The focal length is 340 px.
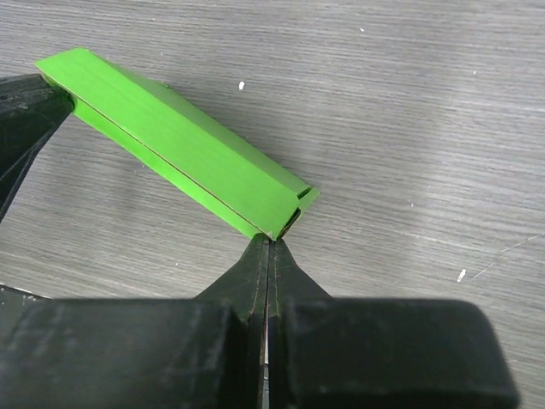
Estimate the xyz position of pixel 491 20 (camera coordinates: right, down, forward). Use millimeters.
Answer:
(124, -104, 188)

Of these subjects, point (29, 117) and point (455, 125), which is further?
point (455, 125)

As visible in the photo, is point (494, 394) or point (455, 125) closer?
point (494, 394)

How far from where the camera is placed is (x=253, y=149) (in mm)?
207

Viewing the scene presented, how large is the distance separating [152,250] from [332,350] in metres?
0.24

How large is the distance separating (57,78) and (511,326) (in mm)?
279

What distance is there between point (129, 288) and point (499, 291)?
257mm

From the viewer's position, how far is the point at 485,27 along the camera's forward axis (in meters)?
0.19

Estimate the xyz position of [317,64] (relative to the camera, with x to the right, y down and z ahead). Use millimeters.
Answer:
(28, -88, 210)

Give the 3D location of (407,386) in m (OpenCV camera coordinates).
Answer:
(0.012, 0.016, 0.029)

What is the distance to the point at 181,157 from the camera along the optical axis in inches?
5.44

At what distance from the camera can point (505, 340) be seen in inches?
8.16

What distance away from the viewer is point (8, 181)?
15.3 cm

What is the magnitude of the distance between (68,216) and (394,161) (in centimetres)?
24.5

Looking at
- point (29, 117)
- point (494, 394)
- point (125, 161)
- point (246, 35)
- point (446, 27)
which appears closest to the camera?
point (494, 394)

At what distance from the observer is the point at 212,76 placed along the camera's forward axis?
22.5cm

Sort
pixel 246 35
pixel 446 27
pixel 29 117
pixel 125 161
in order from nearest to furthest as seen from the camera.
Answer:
pixel 29 117 → pixel 446 27 → pixel 246 35 → pixel 125 161

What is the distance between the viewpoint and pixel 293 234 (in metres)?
0.23

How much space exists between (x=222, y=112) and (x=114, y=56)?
0.09 m

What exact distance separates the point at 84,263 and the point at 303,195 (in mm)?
199

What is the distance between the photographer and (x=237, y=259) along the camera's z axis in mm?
238

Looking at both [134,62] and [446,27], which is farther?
[134,62]

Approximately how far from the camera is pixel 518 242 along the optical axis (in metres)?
0.20
